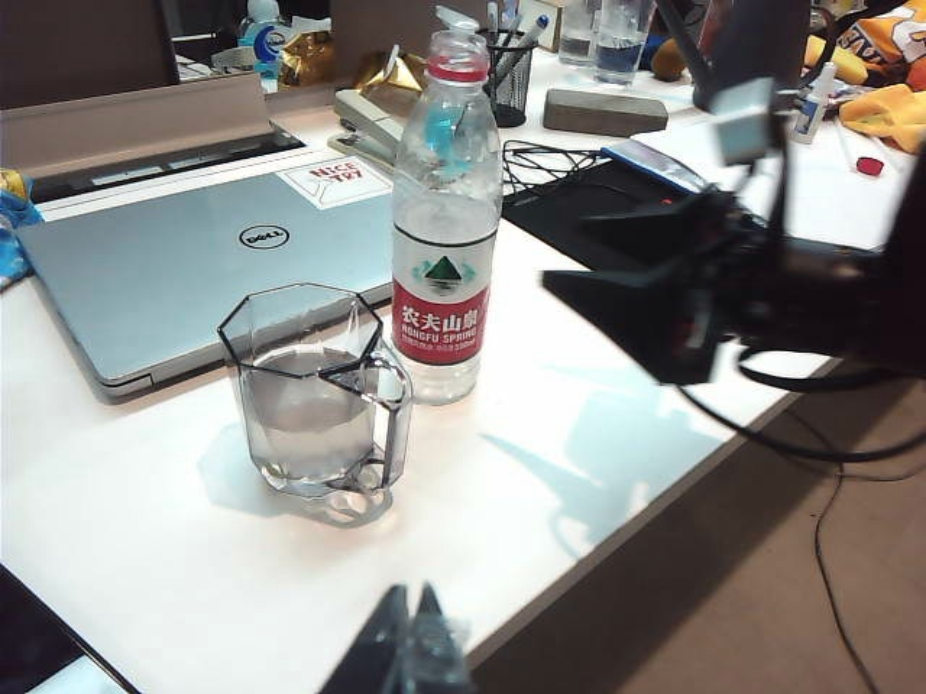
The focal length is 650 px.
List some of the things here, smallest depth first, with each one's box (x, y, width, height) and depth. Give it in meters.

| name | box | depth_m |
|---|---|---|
| clear glass mug | [218, 283, 194, 216] | 0.325 |
| clear plastic water bottle | [392, 30, 110, 375] | 0.349 |
| silver Dell laptop | [17, 168, 375, 230] | 0.483 |
| black mouse pad | [502, 160, 188, 110] | 0.671 |
| gray stapler | [328, 90, 74, 79] | 0.718 |
| red bottle cap | [857, 156, 27, 20] | 0.816 |
| black mesh pen holder | [480, 30, 57, 97] | 0.848 |
| gray rectangular block | [543, 90, 125, 47] | 0.848 |
| white glue bottle | [791, 62, 45, 81] | 0.869 |
| orange cloth | [839, 84, 87, 69] | 0.916 |
| blue white plastic bottle | [239, 0, 52, 80] | 0.944 |
| clear drinking glass | [595, 0, 60, 85] | 0.963 |
| clear drinking glass | [558, 0, 44, 67] | 1.035 |
| orange cloth | [839, 0, 87, 91] | 1.077 |

